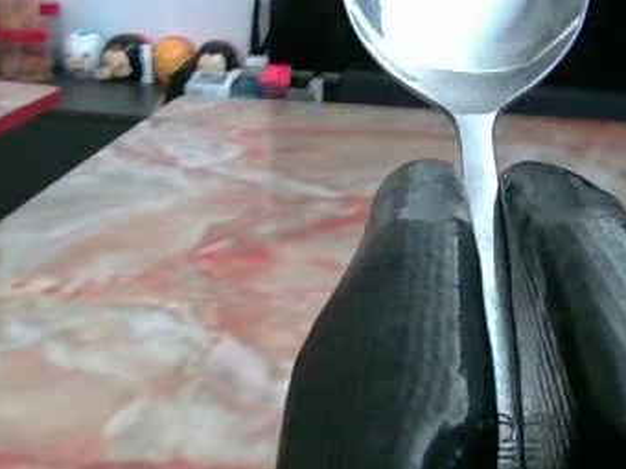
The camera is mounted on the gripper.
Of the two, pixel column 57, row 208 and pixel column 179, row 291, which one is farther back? pixel column 57, row 208
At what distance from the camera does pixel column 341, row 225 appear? 59.3cm
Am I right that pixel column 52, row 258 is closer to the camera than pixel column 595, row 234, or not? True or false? false
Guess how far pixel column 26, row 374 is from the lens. 38.8cm
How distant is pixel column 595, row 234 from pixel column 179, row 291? 42.4cm
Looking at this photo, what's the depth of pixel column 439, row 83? 11.3cm
